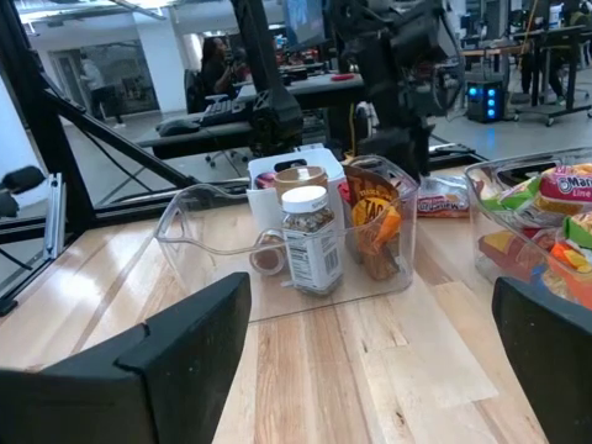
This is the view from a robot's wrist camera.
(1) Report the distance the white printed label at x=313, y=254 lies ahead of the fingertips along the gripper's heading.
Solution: 25.8 centimetres
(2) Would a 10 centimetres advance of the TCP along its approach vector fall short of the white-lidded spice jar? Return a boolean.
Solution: True
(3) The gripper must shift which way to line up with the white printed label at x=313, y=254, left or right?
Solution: Left
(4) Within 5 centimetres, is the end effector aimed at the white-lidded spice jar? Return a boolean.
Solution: False
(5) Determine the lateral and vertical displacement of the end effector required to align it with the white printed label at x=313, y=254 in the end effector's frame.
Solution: Left 3.4 centimetres, down 10.8 centimetres
